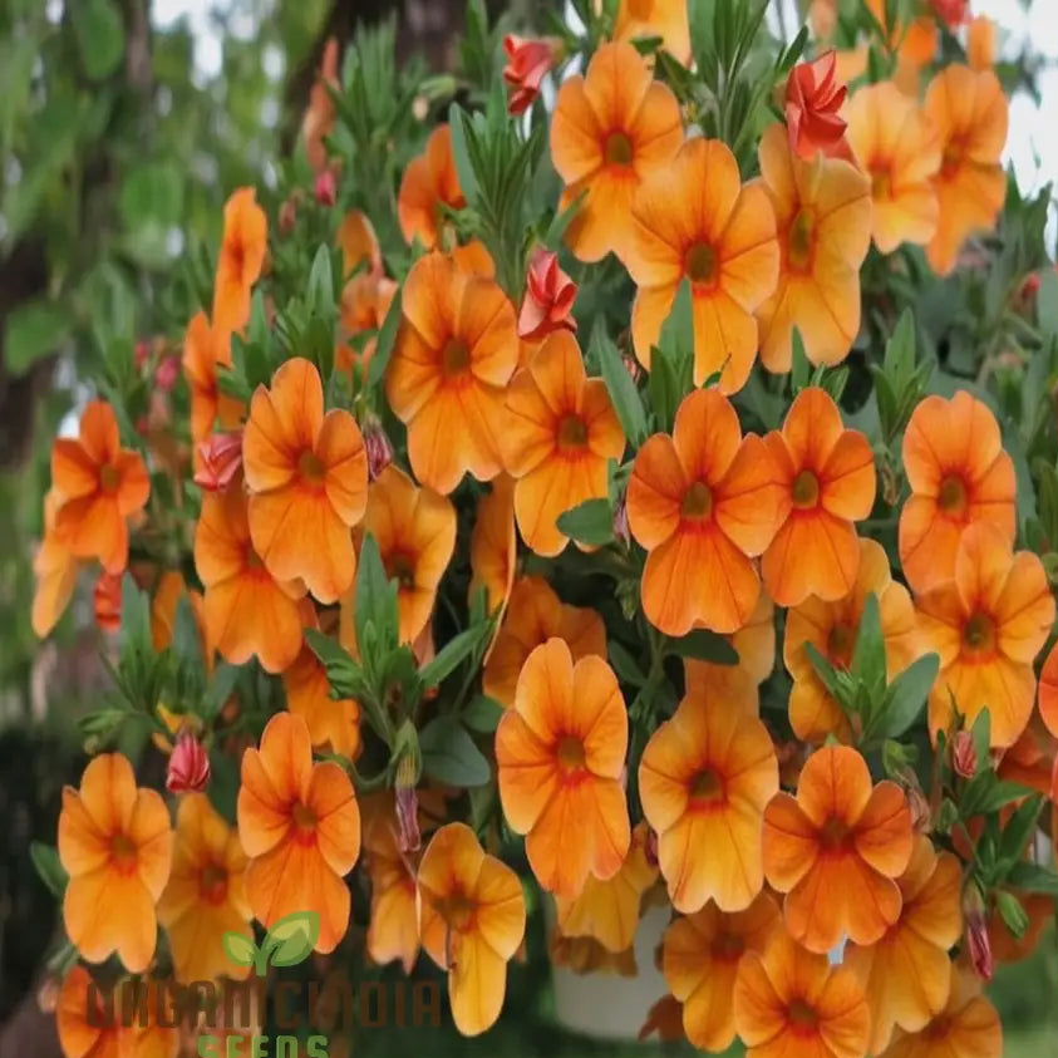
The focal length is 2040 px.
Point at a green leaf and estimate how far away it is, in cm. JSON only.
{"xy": [374, 600], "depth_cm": 32.0}
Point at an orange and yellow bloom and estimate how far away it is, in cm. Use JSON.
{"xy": [565, 768], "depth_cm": 31.5}
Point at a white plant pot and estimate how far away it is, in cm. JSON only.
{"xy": [614, 990], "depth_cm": 41.1}
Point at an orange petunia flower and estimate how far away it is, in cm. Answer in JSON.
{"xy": [705, 255], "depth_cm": 32.5}
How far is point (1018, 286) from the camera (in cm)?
38.9
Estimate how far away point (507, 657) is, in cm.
33.6
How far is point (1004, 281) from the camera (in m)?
0.387
